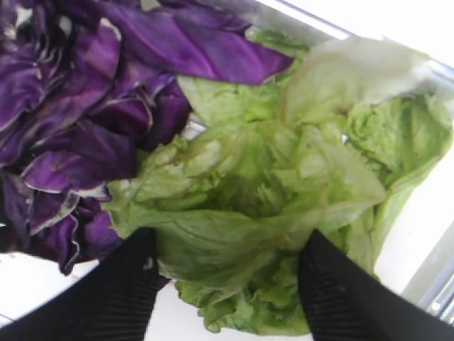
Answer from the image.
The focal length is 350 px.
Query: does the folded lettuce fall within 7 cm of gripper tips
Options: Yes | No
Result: Yes
